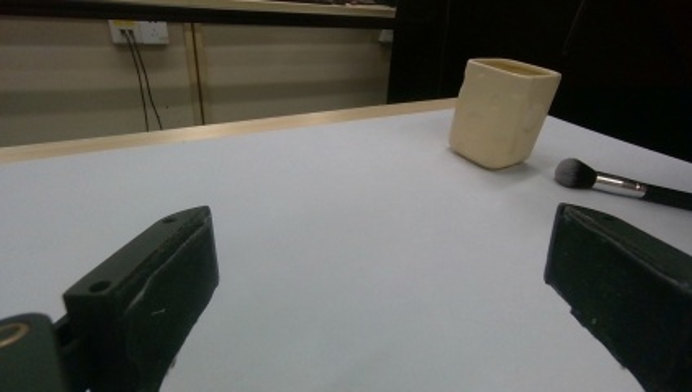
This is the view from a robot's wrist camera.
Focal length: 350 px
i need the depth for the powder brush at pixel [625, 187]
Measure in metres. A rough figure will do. 0.38 m
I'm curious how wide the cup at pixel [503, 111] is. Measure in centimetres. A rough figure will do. 9 cm
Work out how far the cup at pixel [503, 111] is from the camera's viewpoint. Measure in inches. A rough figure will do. 15 in
